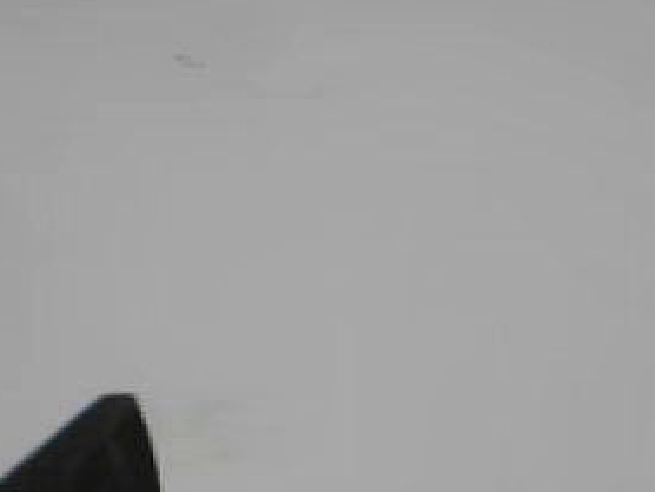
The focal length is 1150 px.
(1) How far away from the viewer does the point at (312, 10) sit? Measure in meters. Answer in JSON.
Solution: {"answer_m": 0.471}
(2) From the viewpoint of this shot, is the point at (653, 337) under 0.2 m away? Answer in JSON.
Solution: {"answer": false}
(3) Of the two, the point at (111, 288) and the point at (314, 15), which is closest to the camera? Answer in JSON.
Solution: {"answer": "point at (111, 288)"}
(4) How far is the point at (192, 24) from where the picture was taken? Measure in meters. Answer in JSON.
Solution: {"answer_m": 0.469}
